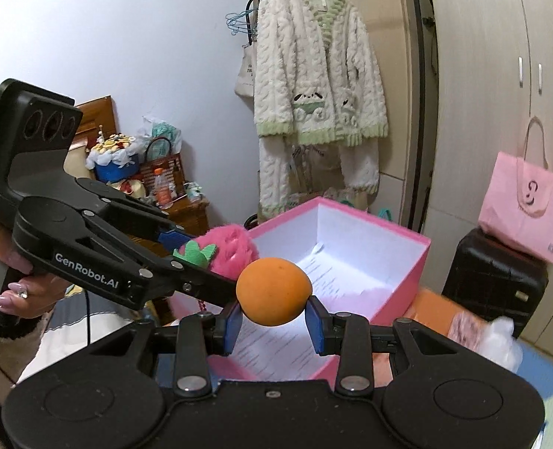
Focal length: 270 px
**Question:** I want to know how far the spot at pixel [292, 73] is from the camera.
**Answer:** Approximately 84.2 centimeters

**Question:** What depth would a depth sensor at the camera report for the spot at pixel [102, 43]?
**Answer:** Approximately 91.0 centimeters

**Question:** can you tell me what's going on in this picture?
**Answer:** a hand-held black gripper holds an orange fruit in front of a pink-edged white box in a bedroom, with fluffy clothes hanging behind it and a pink bag off to the right.

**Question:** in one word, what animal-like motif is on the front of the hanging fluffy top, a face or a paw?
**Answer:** face

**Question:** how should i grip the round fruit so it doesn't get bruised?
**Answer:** gently, with light even pressure

